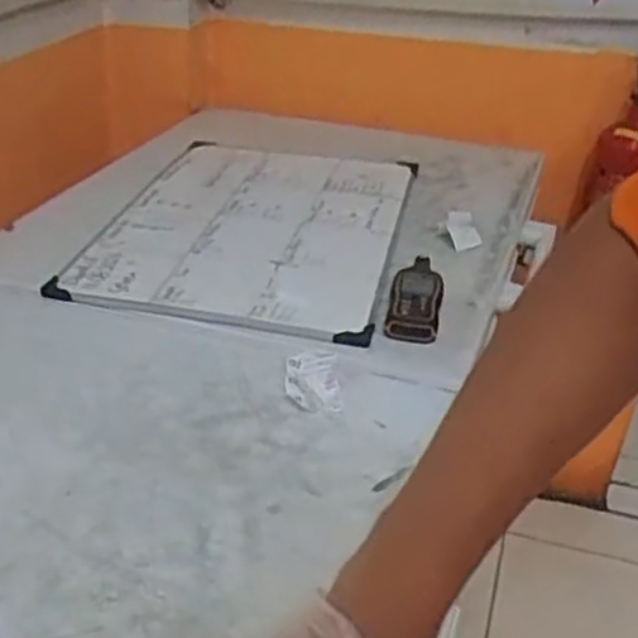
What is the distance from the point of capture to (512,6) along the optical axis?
1497 millimetres

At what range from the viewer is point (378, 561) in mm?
355

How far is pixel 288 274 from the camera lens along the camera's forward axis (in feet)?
3.631

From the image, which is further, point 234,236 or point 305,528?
point 234,236

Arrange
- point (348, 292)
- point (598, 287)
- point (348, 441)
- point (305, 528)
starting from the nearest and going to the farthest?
1. point (598, 287)
2. point (305, 528)
3. point (348, 441)
4. point (348, 292)

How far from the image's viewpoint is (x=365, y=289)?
1.085 metres

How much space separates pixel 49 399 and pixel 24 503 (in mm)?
155

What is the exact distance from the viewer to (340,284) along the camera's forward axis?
3.599 feet

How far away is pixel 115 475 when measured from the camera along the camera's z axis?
2.391ft

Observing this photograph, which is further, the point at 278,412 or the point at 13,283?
the point at 13,283

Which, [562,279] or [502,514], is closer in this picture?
[502,514]

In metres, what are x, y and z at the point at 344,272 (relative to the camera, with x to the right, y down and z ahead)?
(0.032, -0.060, 1.126)

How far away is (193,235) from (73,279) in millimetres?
186

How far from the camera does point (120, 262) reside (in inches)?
41.69

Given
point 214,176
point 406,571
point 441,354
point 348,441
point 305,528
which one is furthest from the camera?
point 214,176

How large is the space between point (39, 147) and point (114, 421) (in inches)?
31.96

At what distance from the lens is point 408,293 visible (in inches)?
41.54

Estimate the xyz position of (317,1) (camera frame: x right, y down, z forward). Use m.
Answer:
(-0.003, -0.637, 1.759)

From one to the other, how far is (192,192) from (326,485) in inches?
25.74

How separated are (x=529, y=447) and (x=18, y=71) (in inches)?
43.54

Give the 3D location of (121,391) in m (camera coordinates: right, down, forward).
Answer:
(-0.194, 0.071, 0.839)

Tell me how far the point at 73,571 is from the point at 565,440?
1.329 feet

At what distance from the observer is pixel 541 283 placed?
443 millimetres
